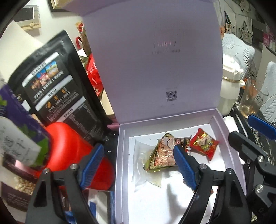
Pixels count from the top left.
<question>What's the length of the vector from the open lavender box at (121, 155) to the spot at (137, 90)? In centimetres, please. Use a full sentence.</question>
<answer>A straight line from the open lavender box at (121, 155) to the spot at (137, 90) would be 11.9 cm long.</answer>
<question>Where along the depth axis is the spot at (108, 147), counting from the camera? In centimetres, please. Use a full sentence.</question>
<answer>The depth of the spot at (108, 147) is 25.2 cm.</answer>
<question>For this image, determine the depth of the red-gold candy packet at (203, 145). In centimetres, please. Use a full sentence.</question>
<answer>The red-gold candy packet at (203, 145) appears at a camera distance of 17.2 cm.</answer>
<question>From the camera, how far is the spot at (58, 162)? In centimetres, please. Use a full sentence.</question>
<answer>The spot at (58, 162) sits 8.7 cm from the camera.</answer>
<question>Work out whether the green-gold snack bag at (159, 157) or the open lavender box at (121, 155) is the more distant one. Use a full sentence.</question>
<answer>Of the green-gold snack bag at (159, 157) and the open lavender box at (121, 155), the more distant from the viewpoint is the open lavender box.</answer>
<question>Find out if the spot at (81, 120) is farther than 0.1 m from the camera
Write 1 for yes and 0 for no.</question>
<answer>1</answer>
